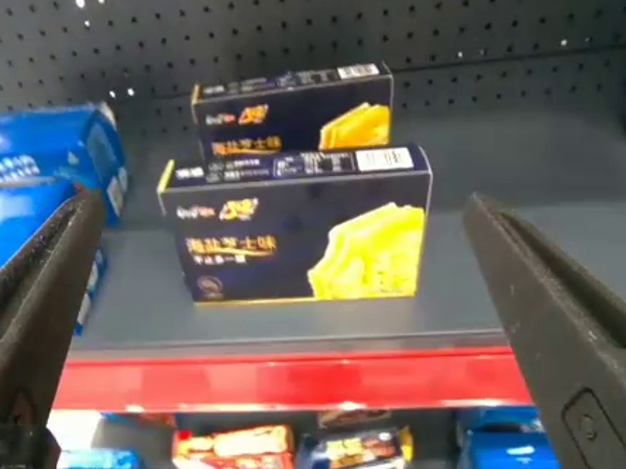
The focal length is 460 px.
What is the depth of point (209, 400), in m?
0.32
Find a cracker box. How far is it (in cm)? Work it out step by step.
Pixel: (296, 224)
Edges: (175, 234), (425, 219)
Size in pixels = √((425 − 175)² + (234 − 219)²) = 250 px
True size ≈ 15.8 cm
Distance from the camera = focal length × true size / size in pixels = 460 × 15.8 / 250 = 29.1 cm
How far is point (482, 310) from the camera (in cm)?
30.6
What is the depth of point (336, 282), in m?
0.32
